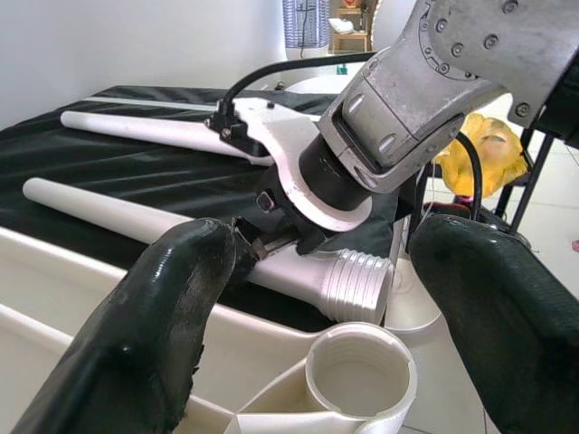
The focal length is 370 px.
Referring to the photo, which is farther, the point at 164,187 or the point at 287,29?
the point at 287,29

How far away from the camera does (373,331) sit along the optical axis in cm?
21.7

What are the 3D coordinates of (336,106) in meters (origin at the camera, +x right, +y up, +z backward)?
(0.023, 0.059, -0.199)

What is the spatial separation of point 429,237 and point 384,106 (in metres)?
0.105

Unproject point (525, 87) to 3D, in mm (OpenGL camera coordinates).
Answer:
(91, 50, -143)

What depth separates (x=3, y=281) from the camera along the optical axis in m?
0.286

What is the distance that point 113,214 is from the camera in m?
0.346

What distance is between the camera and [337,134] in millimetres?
195

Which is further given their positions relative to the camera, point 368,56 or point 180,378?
point 368,56

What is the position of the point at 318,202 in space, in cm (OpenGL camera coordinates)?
(1.5, 0.7, -21.8)

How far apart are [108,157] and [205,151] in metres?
0.139

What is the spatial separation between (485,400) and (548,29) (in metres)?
0.129

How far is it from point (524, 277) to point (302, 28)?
1262 mm

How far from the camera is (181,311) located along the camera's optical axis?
0.218 ft

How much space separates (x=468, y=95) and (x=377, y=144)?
1.82 inches

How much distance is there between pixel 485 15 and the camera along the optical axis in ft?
0.459

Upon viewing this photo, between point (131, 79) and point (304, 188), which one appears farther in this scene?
point (131, 79)

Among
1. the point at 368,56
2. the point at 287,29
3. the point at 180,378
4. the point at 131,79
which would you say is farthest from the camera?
the point at 287,29

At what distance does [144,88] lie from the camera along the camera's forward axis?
30.84 inches

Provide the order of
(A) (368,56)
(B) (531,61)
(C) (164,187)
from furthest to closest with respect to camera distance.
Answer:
1. (C) (164,187)
2. (A) (368,56)
3. (B) (531,61)

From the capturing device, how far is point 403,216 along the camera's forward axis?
0.399 metres

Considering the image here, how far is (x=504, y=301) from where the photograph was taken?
68mm
